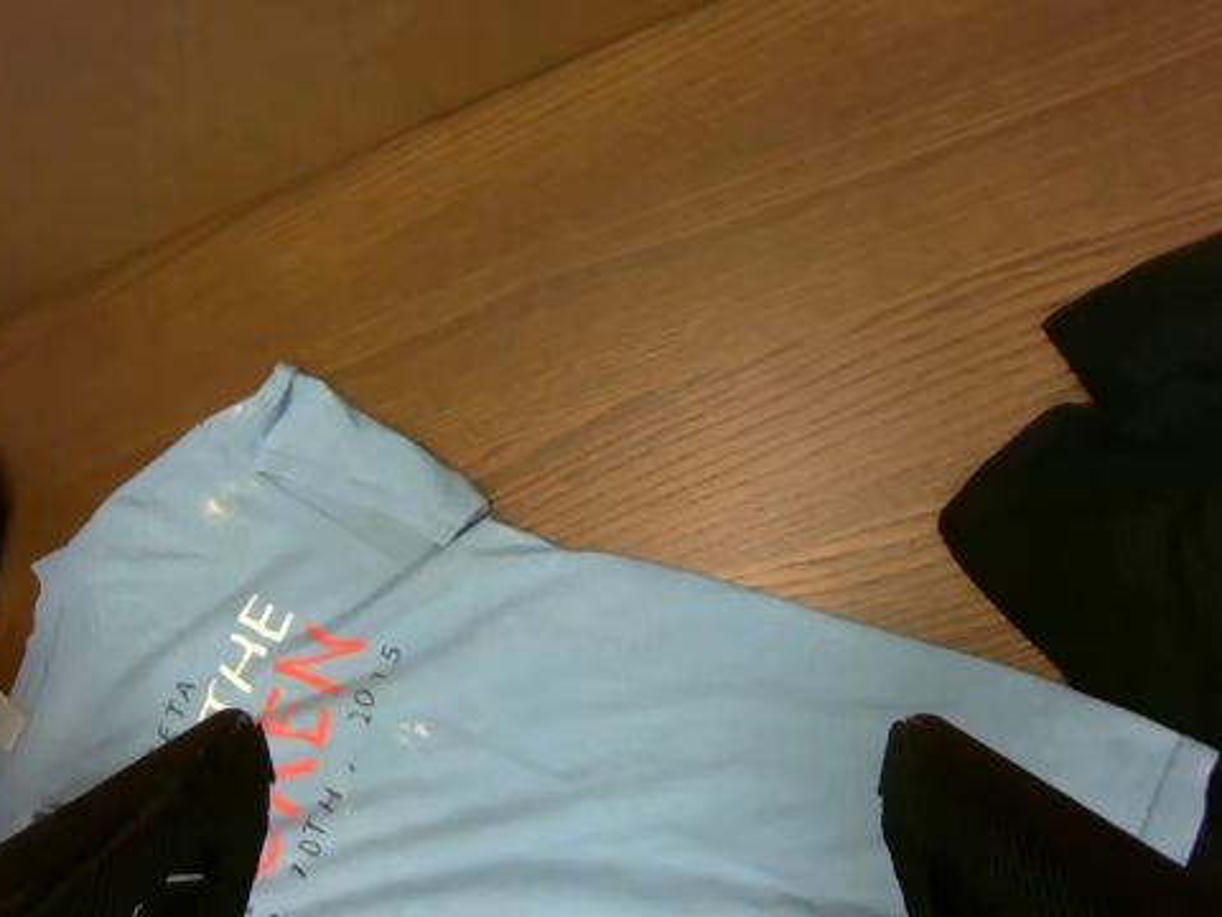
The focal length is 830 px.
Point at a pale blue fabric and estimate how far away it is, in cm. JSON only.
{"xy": [612, 760], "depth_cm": 47.9}
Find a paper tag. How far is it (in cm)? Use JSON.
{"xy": [1, 717], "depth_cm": 59.5}
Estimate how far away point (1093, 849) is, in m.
0.06
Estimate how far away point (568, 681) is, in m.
0.49
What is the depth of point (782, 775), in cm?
45.3
